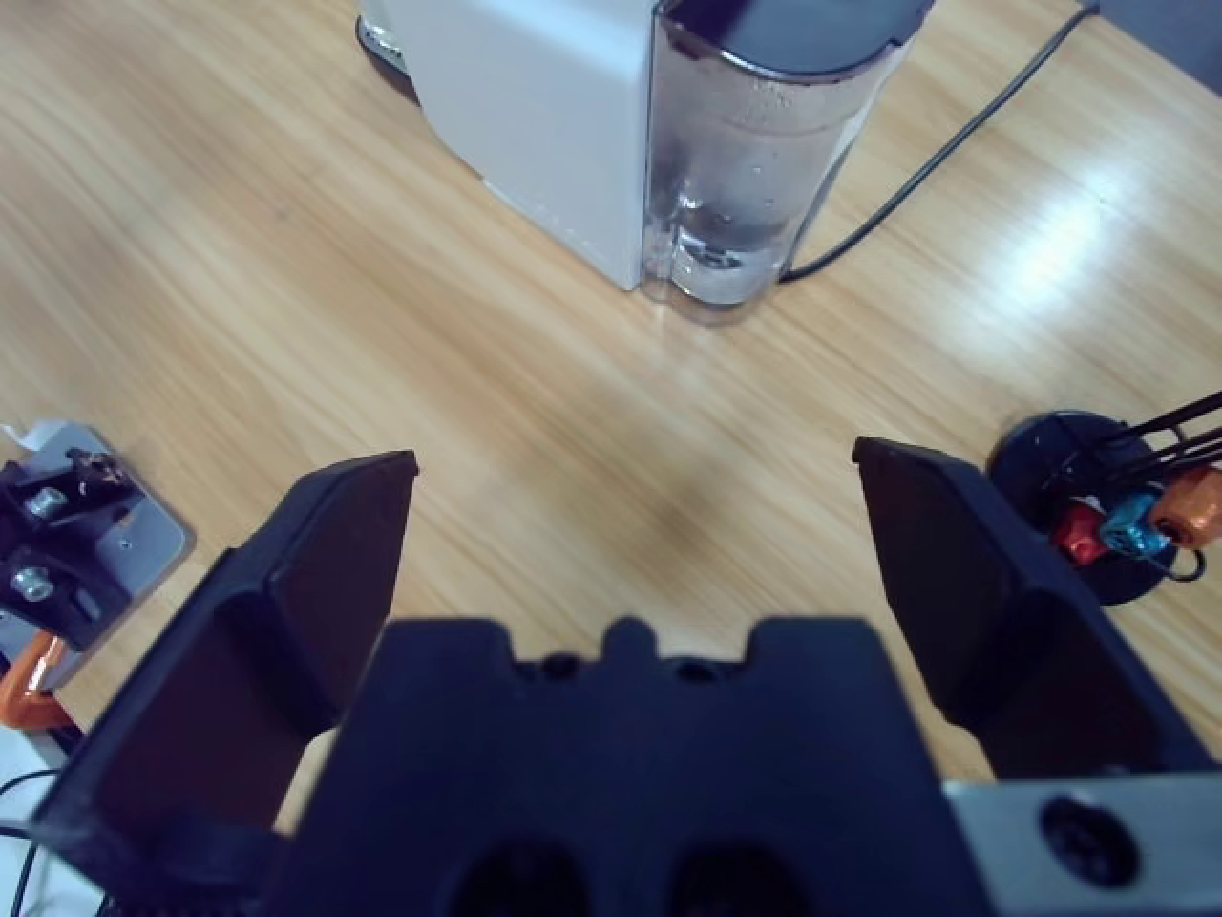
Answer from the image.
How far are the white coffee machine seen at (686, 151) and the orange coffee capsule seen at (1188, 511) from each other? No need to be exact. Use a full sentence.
From the white coffee machine seen at (686, 151) to the orange coffee capsule seen at (1188, 511) it is 25 centimetres.
